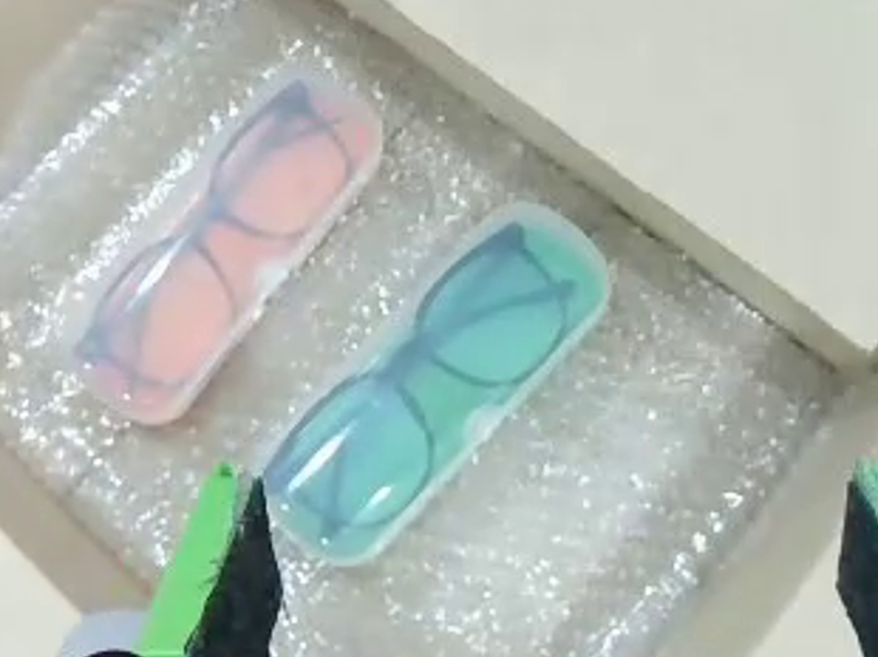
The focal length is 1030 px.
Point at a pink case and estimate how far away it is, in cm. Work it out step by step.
Position in the image: (227, 244)
Edges: (104, 400), (347, 94)
Size in the image = √((347 - 104)² + (400 - 94)²) = 391 px
Actual size ≈ 17.2 cm
Depth = focal length · actual size / size in the image = 1030 · 17.2 / 391 = 45.3 cm
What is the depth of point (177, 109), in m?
0.454
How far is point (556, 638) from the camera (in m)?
0.380
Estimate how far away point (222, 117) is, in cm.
45.3
